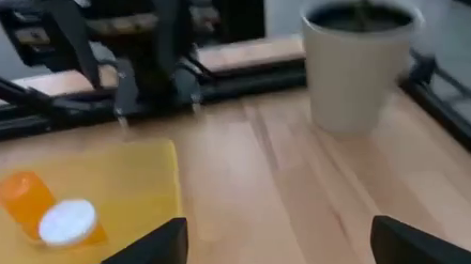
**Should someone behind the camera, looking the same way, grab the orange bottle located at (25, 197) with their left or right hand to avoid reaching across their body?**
left

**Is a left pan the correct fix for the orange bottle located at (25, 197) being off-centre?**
yes

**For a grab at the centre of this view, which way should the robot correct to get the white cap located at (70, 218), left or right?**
left

